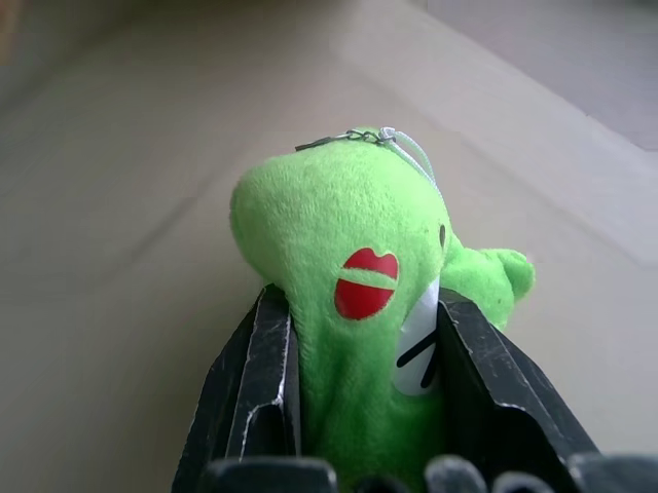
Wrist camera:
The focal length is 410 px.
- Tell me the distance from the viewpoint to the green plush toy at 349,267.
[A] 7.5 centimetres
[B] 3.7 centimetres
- A
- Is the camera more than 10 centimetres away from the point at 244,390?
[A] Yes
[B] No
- B
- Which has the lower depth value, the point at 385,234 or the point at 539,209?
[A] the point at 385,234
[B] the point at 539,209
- A
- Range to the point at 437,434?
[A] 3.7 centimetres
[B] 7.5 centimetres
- B
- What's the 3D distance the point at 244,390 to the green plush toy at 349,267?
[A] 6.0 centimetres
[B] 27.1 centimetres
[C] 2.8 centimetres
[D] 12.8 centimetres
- C
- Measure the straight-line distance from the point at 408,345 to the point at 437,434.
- 1.7 centimetres
